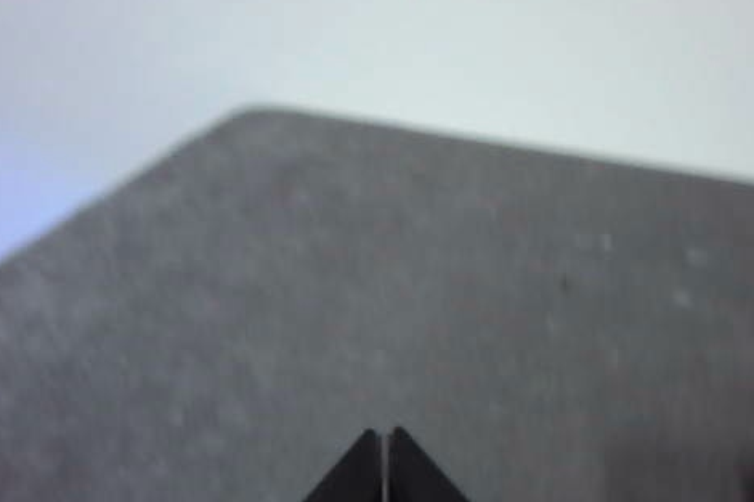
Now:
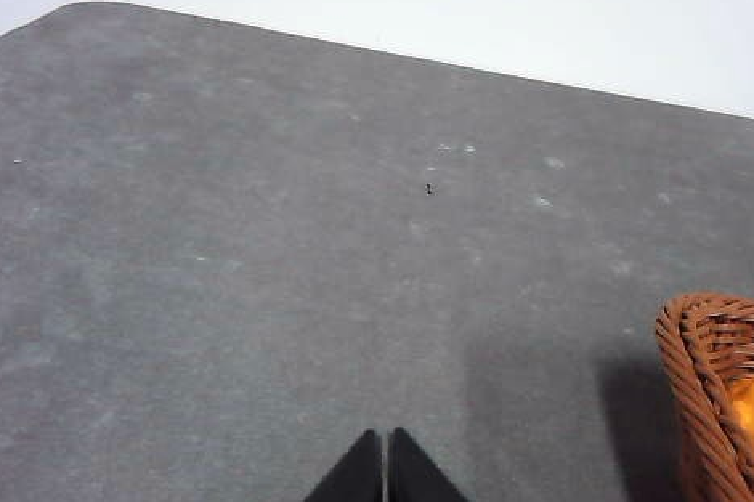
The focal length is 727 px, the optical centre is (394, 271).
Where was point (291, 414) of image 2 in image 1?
out of view
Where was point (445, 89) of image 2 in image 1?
[580, 180]
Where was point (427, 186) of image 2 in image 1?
[564, 282]
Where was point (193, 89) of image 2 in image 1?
[344, 188]
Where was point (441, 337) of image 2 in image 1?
[580, 438]
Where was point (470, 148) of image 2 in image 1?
[607, 241]
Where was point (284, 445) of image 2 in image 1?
out of view
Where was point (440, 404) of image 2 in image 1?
out of view
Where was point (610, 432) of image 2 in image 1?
out of view
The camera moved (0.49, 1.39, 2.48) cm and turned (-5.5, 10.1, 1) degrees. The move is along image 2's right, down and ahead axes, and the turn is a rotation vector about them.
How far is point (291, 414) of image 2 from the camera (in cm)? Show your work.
Match in image 1: out of view, so can't triangulate
Estimated depth: about 29.4 cm
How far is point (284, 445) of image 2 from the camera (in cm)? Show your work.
Match in image 1: out of view, so can't triangulate
Estimated depth: about 28.0 cm
